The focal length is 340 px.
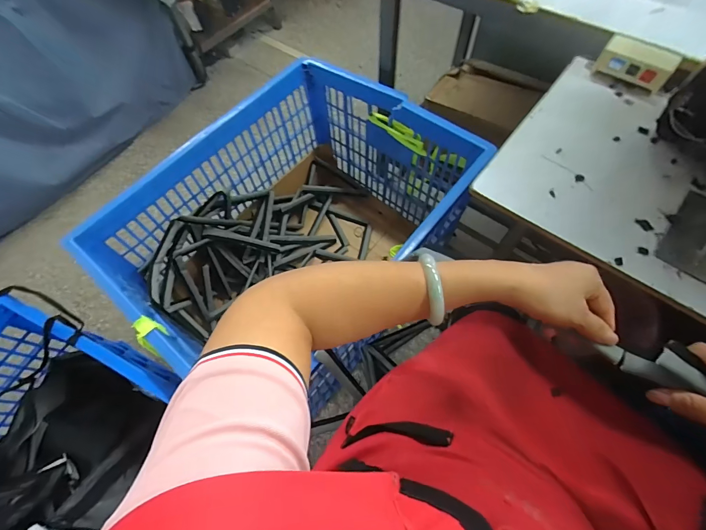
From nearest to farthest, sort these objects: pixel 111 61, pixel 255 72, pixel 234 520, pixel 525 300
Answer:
1. pixel 234 520
2. pixel 525 300
3. pixel 111 61
4. pixel 255 72

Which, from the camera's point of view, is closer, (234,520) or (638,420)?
(234,520)

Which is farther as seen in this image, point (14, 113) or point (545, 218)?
point (14, 113)

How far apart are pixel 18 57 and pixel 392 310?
1.589m

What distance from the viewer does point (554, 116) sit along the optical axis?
0.563 meters

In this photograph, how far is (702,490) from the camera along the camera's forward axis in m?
0.496

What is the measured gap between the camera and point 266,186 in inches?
45.10

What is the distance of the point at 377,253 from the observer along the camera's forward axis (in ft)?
3.973

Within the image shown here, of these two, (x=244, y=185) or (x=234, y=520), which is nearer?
(x=234, y=520)

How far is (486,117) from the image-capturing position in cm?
112.2

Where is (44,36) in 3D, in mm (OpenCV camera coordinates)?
(-1042, -773, 1160)

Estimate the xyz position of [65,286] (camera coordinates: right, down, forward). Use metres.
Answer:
(-1.043, 0.078, 1.244)

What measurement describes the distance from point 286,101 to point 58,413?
108.2cm

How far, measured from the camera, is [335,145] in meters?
1.224

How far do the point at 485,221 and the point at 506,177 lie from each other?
629 mm

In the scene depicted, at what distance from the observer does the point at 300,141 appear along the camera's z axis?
3.796ft

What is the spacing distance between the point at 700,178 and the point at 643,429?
393mm

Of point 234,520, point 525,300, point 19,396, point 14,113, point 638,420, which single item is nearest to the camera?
point 234,520

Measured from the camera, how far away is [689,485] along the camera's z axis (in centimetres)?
49.3

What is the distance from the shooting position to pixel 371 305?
1.025 feet

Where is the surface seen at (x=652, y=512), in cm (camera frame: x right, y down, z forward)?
(39.0, 32.2, 44.7)

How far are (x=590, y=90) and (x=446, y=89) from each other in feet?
2.017

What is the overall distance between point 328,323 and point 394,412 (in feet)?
0.777
